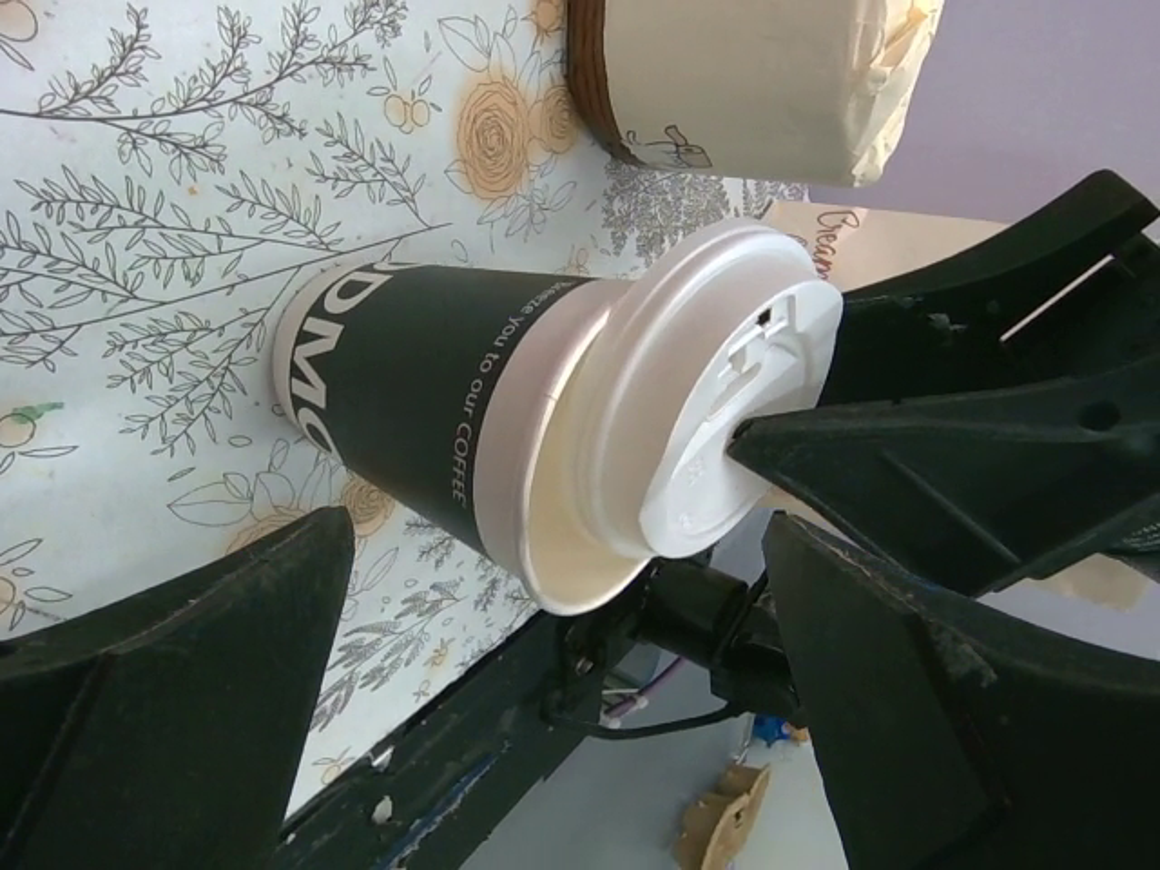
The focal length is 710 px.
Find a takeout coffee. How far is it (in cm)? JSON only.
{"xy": [553, 415], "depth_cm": 14.0}
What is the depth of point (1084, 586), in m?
0.44
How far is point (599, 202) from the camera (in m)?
0.33
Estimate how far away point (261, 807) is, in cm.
10.6
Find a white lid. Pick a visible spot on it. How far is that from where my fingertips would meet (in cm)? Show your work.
Where the fingertips would meet: at (559, 527), depth ≈ 14.9 cm
White lid: at (718, 339), depth ≈ 14.3 cm
Ahead = object depth − fingertip depth = 14.3 − 14.9 = -0.6 cm
Right of the fingertips ≈ 3.2 cm
Down from the fingertips ≈ -3.8 cm
Straight-line distance = √(ahead² + right² + down²) = √((-0.6)² + 3.2² + (-3.8)²) = 5.0 cm
